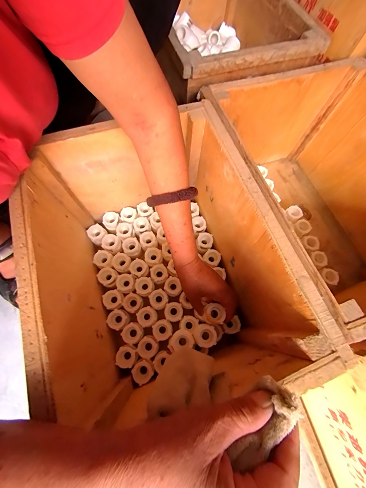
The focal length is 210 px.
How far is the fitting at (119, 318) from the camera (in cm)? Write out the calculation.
Edges: (106, 319), (129, 319)
Physical size ≈ 4.7 cm
Apparent size = 129 − 106 = 23 px
Distance from the camera = focal length × physical size ÷ apparent size = 210 × 4.7 ÷ 23 = 42.9 cm
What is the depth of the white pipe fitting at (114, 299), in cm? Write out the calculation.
Edges: (102, 298), (123, 298)
Physical size ≈ 4.4 cm
Apparent size = 123 − 102 = 21 px
Distance from the camera = focal length × physical size ÷ apparent size = 210 × 4.4 ÷ 21 = 44.0 cm
